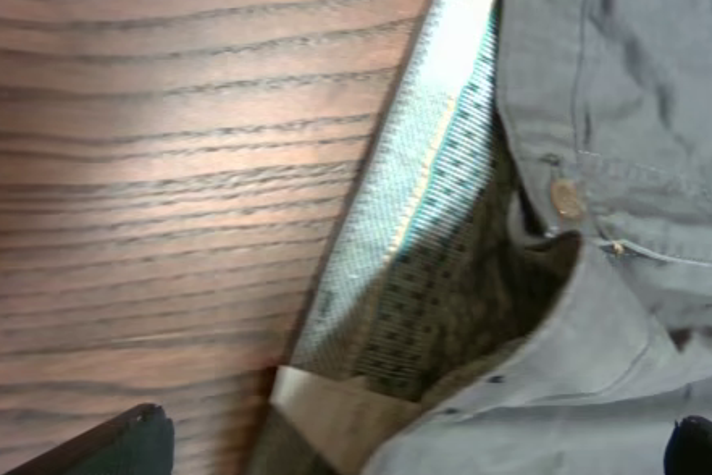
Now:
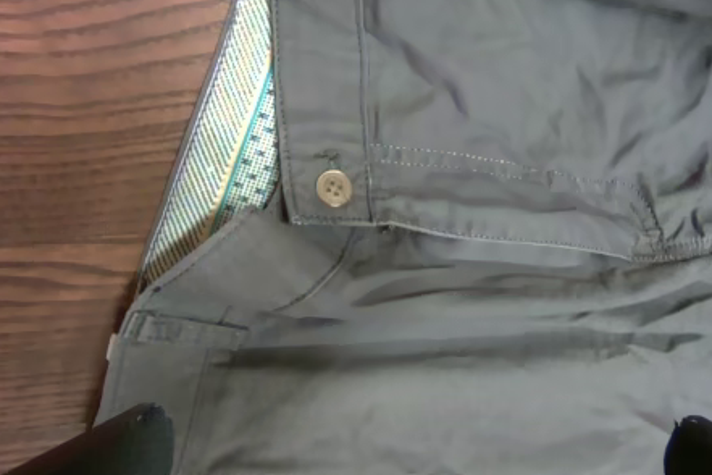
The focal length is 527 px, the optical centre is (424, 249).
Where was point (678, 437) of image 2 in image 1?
on the gripper
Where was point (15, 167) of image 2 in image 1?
out of view
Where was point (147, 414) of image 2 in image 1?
on the gripper
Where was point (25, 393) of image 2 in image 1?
out of view
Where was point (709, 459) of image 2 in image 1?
on the gripper
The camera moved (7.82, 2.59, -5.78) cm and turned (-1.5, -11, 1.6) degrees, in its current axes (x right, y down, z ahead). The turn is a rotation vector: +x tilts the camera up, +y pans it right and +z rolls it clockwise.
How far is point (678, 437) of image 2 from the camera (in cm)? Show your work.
Same point in image 1: it moves with the camera, so can't triangulate
Depth by eye ≈ 9.3 cm
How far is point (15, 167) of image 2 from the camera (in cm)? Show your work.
Same point in image 1: out of view, so can't triangulate
Depth by eye ≈ 19.0 cm
